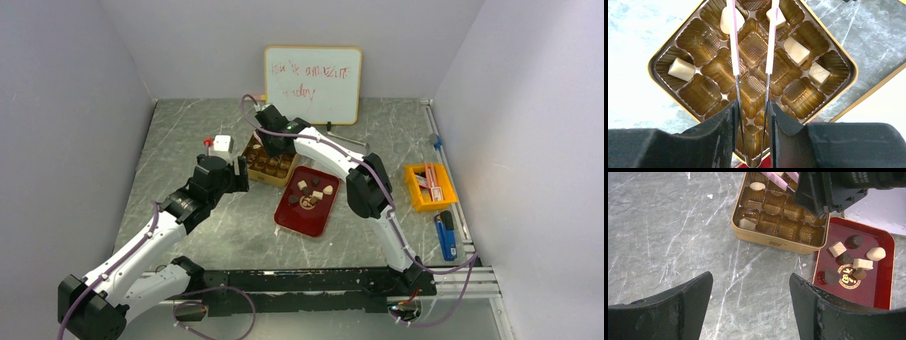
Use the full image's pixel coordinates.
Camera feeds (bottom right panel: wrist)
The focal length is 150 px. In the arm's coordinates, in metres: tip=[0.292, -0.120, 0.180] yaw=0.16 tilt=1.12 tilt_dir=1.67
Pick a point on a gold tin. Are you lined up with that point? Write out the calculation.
Gold tin: at (773, 244)
Spot straight below the gripper: (743, 283)
Error right in the picture: about 0.057 m
Error up in the picture: about 0.079 m
Picture right, in the arm's axes = (cos(yaw), sin(yaw)) = (cos(0.16), sin(0.16)) = (0.987, 0.159)
Picture up, in the arm's axes = (-sin(yaw), cos(yaw)) = (-0.159, 0.987)
Move = error right * picture right + error up * picture up = 0.057 * (0.987, 0.159) + 0.079 * (-0.159, 0.987) = (0.044, 0.087) m
New position = tip + move = (0.292, -0.120) + (0.044, 0.087) = (0.336, -0.033) m
Distance to move = sqrt(0.044^2 + 0.087^2) = 0.097 m
Lined up (within 0.02 m)? 0.097 >= 0.02, so no
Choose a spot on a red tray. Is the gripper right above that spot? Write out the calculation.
Red tray: at (885, 287)
Spot straight below the gripper: (743, 283)
Error right in the picture: about 0.302 m
Error up in the picture: about -0.005 m
Picture right, in the arm's axes = (cos(yaw), sin(yaw)) = (cos(0.16), sin(0.16)) = (0.987, 0.159)
Picture up, in the arm's axes = (-sin(yaw), cos(yaw)) = (-0.159, 0.987)
Move = error right * picture right + error up * picture up = 0.302 * (0.987, 0.159) + (-0.005) * (-0.159, 0.987) = (0.299, 0.043) m
New position = tip + move = (0.292, -0.120) + (0.299, 0.043) = (0.591, -0.077) m
Distance to move = sqrt(0.299^2 + 0.043^2) = 0.302 m
Lined up (within 0.02 m)? 0.302 >= 0.02, so no
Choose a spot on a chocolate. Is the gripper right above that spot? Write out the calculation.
Chocolate: at (837, 248)
Spot straight below the gripper: (743, 283)
Error right in the picture: about 0.197 m
Error up in the picture: about 0.077 m
Picture right, in the arm's axes = (cos(yaw), sin(yaw)) = (cos(0.16), sin(0.16)) = (0.987, 0.159)
Picture up, in the arm's axes = (-sin(yaw), cos(yaw)) = (-0.159, 0.987)
Move = error right * picture right + error up * picture up = 0.197 * (0.987, 0.159) + 0.077 * (-0.159, 0.987) = (0.182, 0.107) m
New position = tip + move = (0.292, -0.120) + (0.182, 0.107) = (0.474, -0.013) m
Distance to move = sqrt(0.182^2 + 0.107^2) = 0.211 m
Lined up (within 0.02 m)? 0.211 >= 0.02, so no
